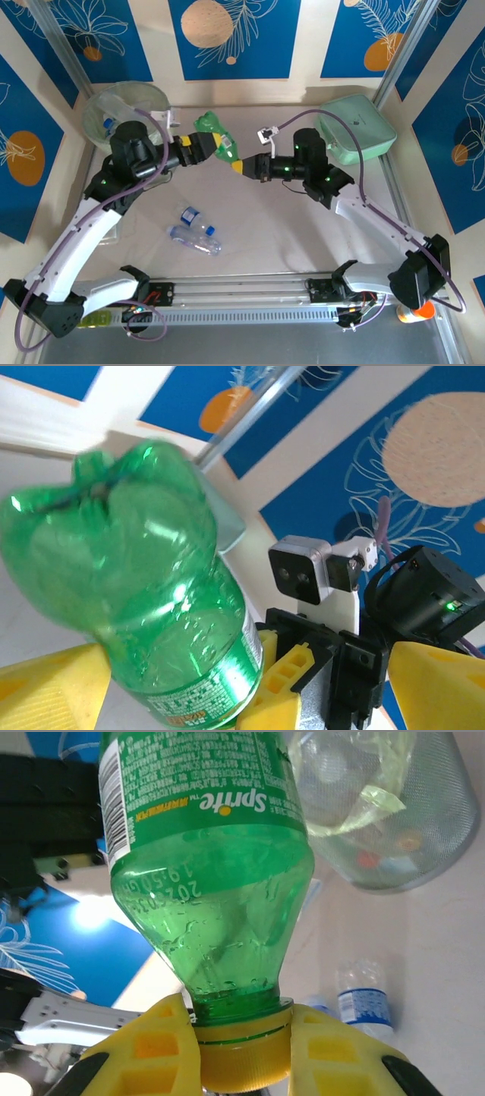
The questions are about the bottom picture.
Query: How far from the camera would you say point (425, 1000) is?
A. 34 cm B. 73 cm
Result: A. 34 cm
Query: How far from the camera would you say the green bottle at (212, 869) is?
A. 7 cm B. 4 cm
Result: A. 7 cm
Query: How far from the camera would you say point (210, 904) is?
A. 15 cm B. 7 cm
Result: B. 7 cm
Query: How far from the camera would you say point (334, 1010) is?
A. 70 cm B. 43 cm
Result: B. 43 cm
